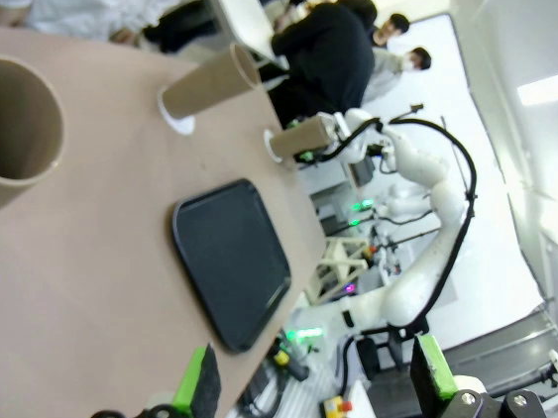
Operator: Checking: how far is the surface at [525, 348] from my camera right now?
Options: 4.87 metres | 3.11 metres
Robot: 3.11 metres
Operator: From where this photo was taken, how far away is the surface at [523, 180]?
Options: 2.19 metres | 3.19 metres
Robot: 3.19 metres
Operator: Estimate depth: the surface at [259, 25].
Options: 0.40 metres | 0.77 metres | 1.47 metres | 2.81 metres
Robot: 1.47 metres
